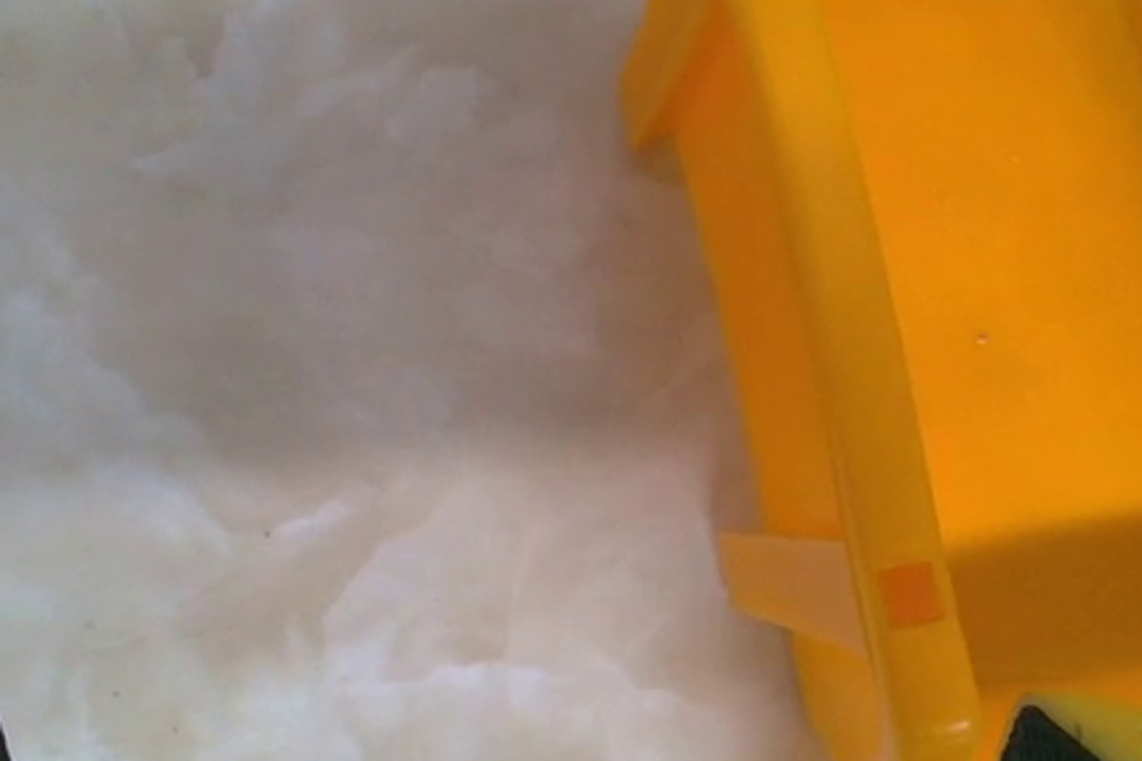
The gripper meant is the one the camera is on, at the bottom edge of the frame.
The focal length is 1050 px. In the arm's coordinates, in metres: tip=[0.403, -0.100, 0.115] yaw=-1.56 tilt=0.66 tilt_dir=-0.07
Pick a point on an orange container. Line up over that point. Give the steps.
Orange container: at (994, 62)
Where the gripper would land: (460, 656)
Error right in the picture ≈ 0.107 m
Error up in the picture ≈ 0.118 m
Picture right, in the arm's axes = (cos(yaw), sin(yaw)) = (cos(-1.56), sin(-1.56)) = (0.011, -1.000)
Picture up, in the arm's axes = (-sin(yaw), cos(yaw)) = (1.000, 0.011)
Move = error right × picture right + error up × picture up = 0.107 × (0.011, -1.000) + 0.118 × (1.000, 0.011) = (0.119, -0.106) m
Target = tip + move = (0.403, -0.100) + (0.119, -0.106) = (0.522, -0.206) m
Length of the move = √(0.119² + (-0.106)²) = 0.159 m
Lined up to begin with (within 0.02 m)? 0.159 ≥ 0.02, so no
